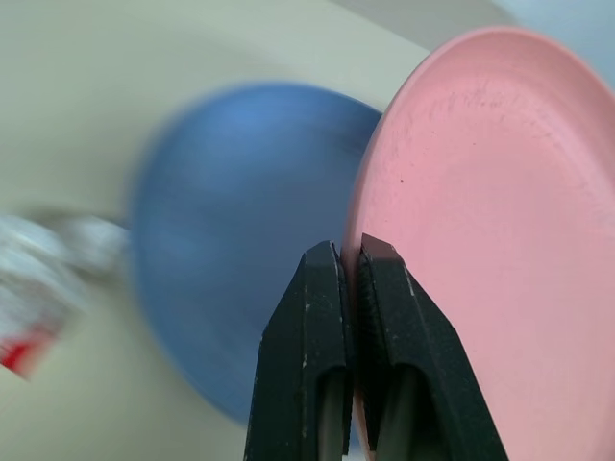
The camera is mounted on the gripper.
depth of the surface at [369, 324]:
7 centimeters
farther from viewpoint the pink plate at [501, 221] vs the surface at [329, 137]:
The surface at [329, 137]
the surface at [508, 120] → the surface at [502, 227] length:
5 centimeters
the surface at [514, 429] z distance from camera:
13 centimeters
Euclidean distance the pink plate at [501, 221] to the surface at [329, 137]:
13 centimeters
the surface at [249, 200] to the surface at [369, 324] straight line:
14 centimeters
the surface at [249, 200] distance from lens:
20 centimeters
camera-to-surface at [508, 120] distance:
16 centimeters
